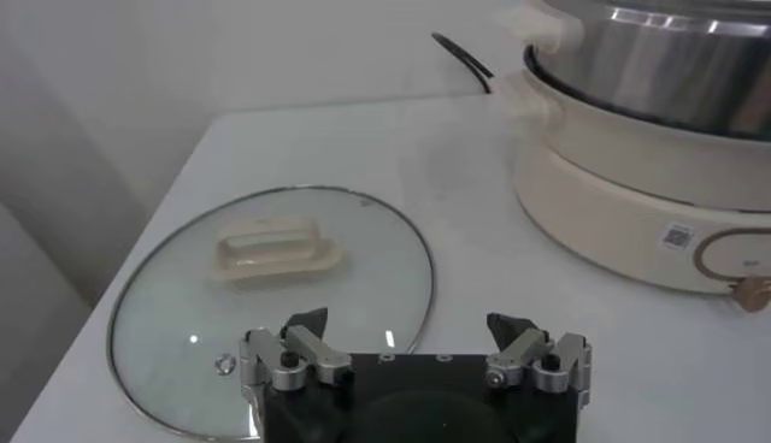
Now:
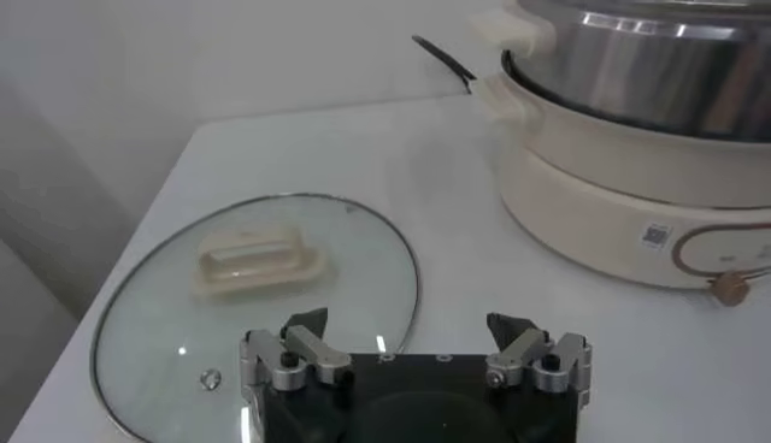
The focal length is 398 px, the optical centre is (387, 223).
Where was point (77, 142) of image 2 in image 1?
[97, 130]
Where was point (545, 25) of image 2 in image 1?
[572, 21]
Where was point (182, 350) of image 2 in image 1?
[194, 338]
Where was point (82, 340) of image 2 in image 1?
[97, 325]
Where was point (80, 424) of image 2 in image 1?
[96, 403]
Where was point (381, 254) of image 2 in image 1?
[396, 248]
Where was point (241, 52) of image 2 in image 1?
[261, 45]
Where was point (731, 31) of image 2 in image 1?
[765, 28]
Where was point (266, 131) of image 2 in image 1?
[283, 125]
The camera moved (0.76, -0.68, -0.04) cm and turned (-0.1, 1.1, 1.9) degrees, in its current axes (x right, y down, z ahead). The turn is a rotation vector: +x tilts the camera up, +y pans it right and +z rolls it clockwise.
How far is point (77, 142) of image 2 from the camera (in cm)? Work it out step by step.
In image 1: (97, 130)
Lens distortion: small
With the camera's turn undone = (97, 130) rotated by (0.1, -1.1, -1.9) degrees = (82, 138)
Parallax in x = 82 − 77 = 5 px, too small to triangulate
Estimated depth ≈ 63.6 cm
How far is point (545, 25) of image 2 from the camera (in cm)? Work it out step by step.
In image 1: (572, 21)
Lens distortion: small
With the camera's turn undone = (572, 21) rotated by (0.1, -1.1, -1.9) degrees = (556, 16)
Parallax in x = 556 − 545 = 11 px
Pixels from centre = 556 − 387 = 169 px
Depth = (focal length × move right − pixels from centre × move ahead) ÷ parallax = (398 × 0.76 − 169 × (-0.04)) ÷ 11 = (302.48 − (-6.76)) ÷ 11 = 309.24 ÷ 11 = 28.1 cm
